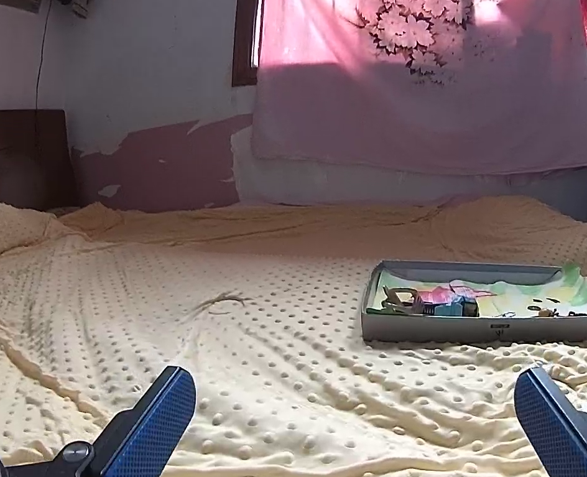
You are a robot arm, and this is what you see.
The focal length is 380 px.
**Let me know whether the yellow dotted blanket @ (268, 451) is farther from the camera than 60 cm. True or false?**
False

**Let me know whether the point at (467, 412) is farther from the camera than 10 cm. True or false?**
True

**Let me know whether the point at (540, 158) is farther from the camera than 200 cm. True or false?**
False

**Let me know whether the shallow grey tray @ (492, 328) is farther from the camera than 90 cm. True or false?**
False

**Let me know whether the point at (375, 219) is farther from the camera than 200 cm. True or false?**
False

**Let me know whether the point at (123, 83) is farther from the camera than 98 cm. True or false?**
True

